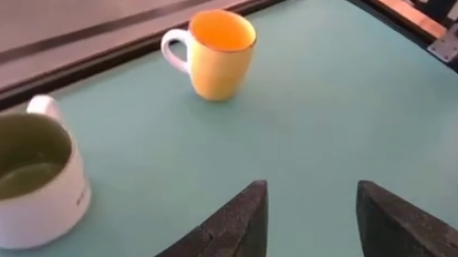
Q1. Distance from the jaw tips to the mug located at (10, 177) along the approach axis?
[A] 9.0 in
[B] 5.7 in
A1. A

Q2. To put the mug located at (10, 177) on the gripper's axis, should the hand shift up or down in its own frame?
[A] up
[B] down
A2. B

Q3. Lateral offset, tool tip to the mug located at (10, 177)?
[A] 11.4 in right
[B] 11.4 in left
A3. B

